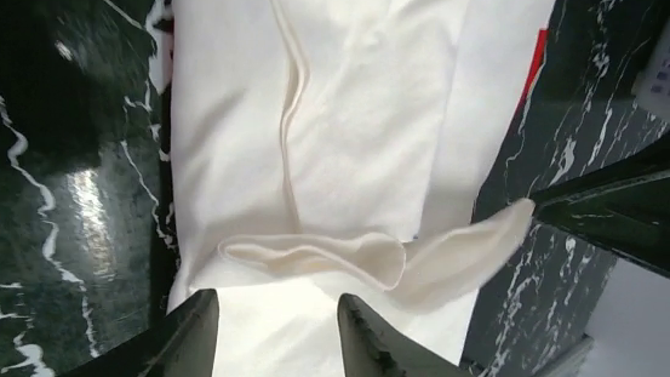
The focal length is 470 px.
Determine the left-right offset of the white cloth near [348, 83] from the fingertips.
right by 30 mm
Given the gripper's current pointing direction, how far ahead of the fingertips is the white cloth near [348, 83]?
109 mm
